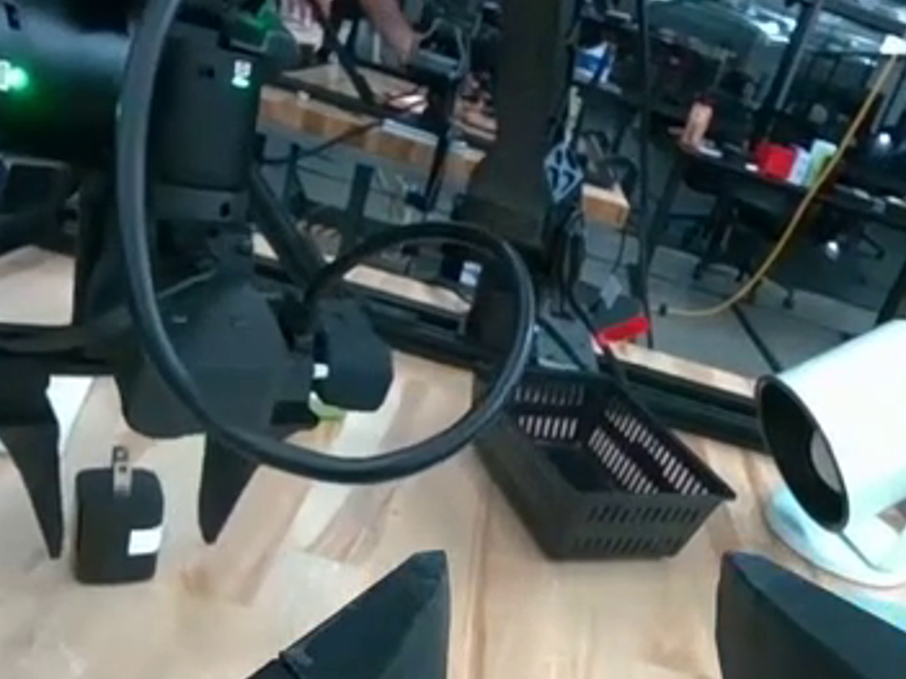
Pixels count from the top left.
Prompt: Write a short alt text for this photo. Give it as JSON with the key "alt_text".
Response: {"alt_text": "A black robot arm with a looping cable over a worktable, with a dark slotted basket and a white lamp-like object nearby and a cluttered workspace behind."}

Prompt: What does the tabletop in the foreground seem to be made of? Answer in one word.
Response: Wood

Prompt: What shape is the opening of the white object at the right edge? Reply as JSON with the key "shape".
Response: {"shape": "round"}

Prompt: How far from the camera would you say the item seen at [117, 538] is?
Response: Approximately 33.5 centimetres.

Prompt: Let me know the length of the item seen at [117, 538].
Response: I'd say 5.6 centimetres.

